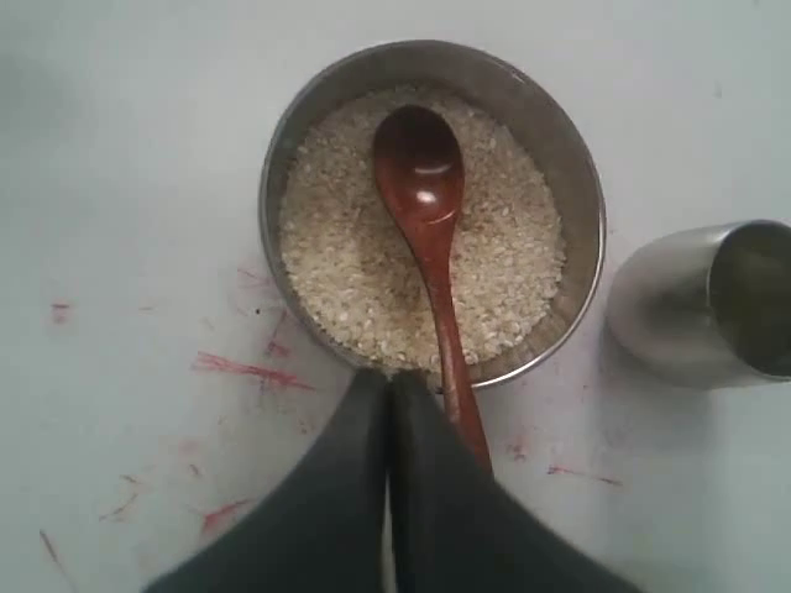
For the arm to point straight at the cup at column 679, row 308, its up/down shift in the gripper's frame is 3.7 cm down.
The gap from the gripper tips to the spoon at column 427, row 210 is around 12.3 cm.
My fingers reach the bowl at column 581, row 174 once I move 7.7 cm to the right, 2.2 cm up and 14.1 cm forward.
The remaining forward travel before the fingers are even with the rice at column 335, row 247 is 12.3 cm.
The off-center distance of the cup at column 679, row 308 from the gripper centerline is 12.6 cm to the right.
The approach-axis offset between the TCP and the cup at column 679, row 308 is 14.2 cm.
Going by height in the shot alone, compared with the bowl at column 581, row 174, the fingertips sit lower.
